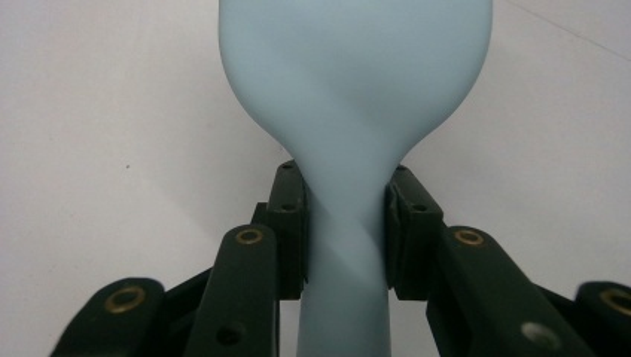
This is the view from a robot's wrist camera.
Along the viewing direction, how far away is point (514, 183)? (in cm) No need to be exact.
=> 16
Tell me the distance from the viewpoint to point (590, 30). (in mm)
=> 192
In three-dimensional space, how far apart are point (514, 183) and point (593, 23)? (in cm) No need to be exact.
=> 12
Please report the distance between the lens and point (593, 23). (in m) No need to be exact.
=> 0.19
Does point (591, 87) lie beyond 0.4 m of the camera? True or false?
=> false
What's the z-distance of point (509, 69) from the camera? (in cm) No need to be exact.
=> 19
